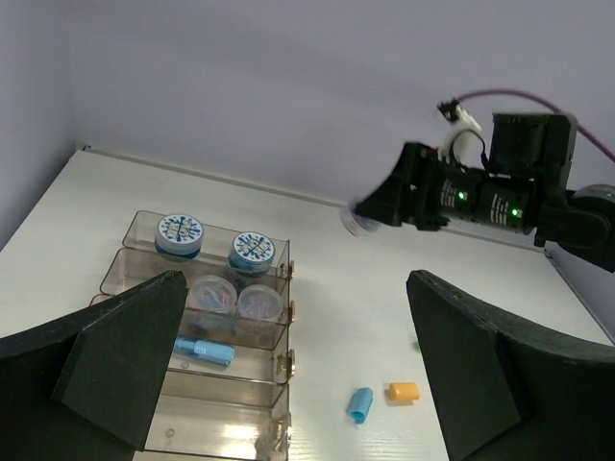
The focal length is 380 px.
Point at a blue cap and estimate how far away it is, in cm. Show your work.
Position in the image: (361, 400)
Endpoints: (354, 420), (365, 388)
Size in the image = √((365 − 354)² + (420 − 388)²) = 34 px
Actual size ≈ 4.2 cm
Distance = focal length × actual size ÷ size in the image = 380 × 4.2 ÷ 34 = 46.9 cm
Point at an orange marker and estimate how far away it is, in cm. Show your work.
Position in the image: (400, 391)
Endpoints: (389, 391), (419, 391)
Size in the image = 419 − 389 = 30 px
Actual size ≈ 4.3 cm
Distance = focal length × actual size ÷ size in the image = 380 × 4.3 ÷ 30 = 54.5 cm
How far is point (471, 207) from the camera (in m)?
0.407
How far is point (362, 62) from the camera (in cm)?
65.8
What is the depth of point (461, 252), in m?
0.840
